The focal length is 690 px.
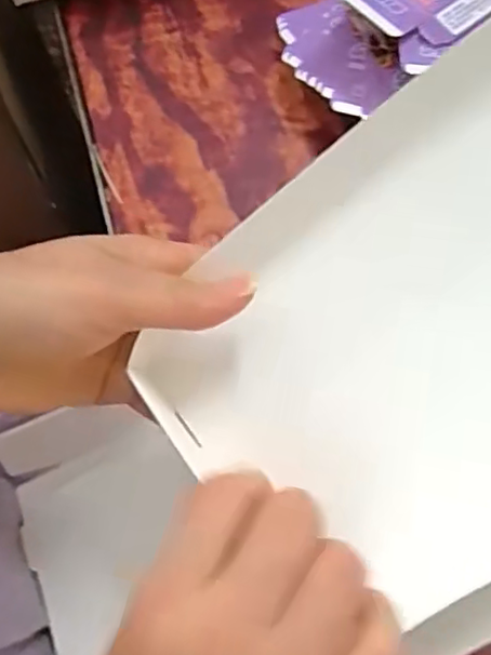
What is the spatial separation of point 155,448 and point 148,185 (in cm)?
16.9

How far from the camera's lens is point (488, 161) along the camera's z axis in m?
0.279

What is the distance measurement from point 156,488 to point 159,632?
0.447 feet

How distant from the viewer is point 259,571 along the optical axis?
236mm

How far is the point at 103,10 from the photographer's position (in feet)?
1.619

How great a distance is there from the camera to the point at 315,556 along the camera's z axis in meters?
0.237

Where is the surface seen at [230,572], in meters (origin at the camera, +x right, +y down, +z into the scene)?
(-0.005, 0.075, 0.236)

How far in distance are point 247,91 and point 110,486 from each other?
0.886 ft

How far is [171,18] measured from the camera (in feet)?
1.592

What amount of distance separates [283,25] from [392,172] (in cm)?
24.3

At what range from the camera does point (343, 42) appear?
17.21 inches

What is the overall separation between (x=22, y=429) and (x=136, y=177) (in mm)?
171

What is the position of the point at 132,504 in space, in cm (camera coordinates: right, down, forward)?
(-5.7, 8.5, 36.6)

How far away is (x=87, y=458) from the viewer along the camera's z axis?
0.380 meters

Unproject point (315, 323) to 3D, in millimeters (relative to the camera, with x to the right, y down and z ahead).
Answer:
(29, -3, 291)

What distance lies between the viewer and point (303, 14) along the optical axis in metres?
0.463

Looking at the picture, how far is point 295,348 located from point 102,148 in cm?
23.6

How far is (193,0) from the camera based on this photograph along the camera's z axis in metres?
0.490
